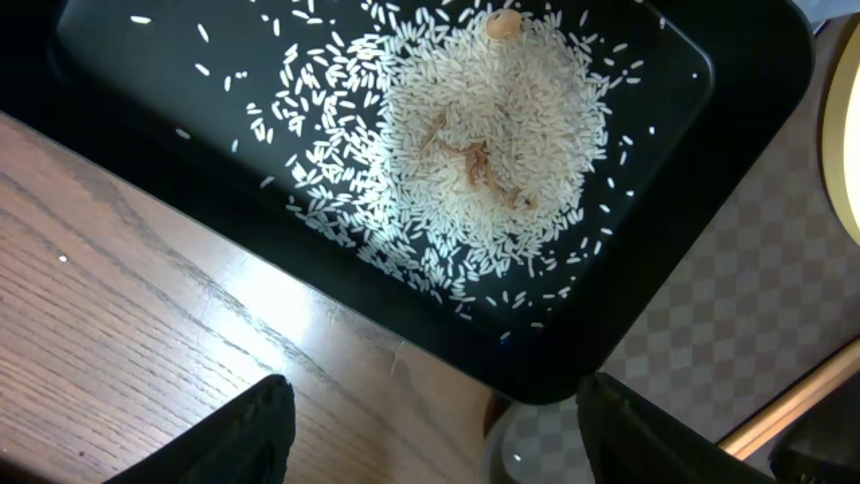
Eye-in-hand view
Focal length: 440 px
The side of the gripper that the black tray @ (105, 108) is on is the left.
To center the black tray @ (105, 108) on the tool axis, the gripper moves 0.135 m to the left and 0.044 m up.
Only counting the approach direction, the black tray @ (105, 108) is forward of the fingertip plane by 0.114 m.
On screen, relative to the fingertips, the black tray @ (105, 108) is higher.
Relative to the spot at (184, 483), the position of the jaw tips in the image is higher.
